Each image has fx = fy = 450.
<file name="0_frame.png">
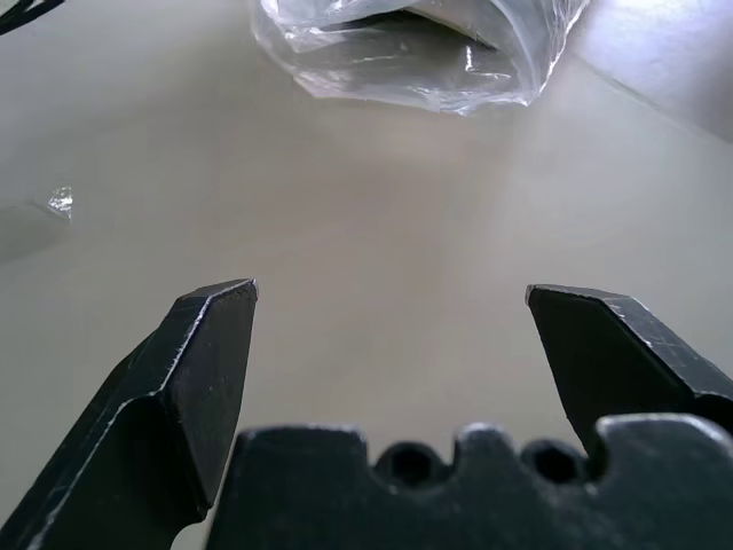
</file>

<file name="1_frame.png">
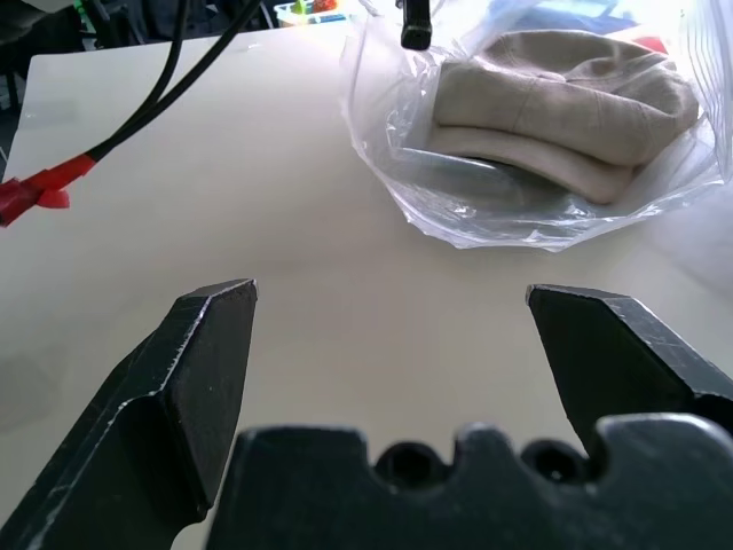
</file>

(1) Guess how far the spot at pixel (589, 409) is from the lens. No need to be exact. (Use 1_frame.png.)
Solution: 3 inches.
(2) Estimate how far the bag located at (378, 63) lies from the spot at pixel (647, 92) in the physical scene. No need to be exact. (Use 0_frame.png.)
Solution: 6 inches.
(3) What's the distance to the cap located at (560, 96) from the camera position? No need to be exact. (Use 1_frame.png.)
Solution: 11 inches.
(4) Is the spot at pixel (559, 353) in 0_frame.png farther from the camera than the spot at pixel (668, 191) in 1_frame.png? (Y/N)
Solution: N.
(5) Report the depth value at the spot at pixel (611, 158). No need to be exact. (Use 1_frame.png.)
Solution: 12 inches.
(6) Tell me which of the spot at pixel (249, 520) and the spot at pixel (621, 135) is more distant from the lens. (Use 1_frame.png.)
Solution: The spot at pixel (621, 135).
